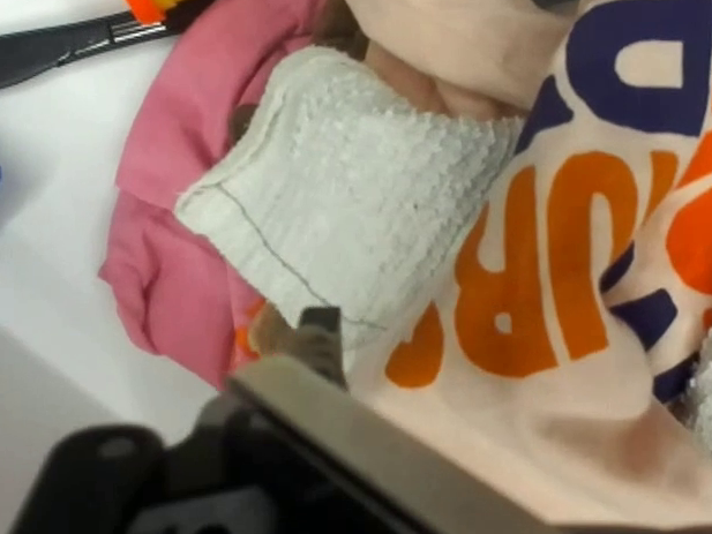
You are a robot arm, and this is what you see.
Operator: The pink cloth at (175, 263) nearer to the lens than pixel (474, 392)? (yes/no)
Robot: No.
Operator: what depth is pixel (300, 181) at
Robot: 22 cm.
Operator: Can you tell if pixel (167, 82) is more than 14 cm away from the camera? (yes/no)
Robot: Yes.
Operator: From where the camera is, is pixel (276, 386) the more distant one compared to pixel (495, 219)? (yes/no)
Robot: No.
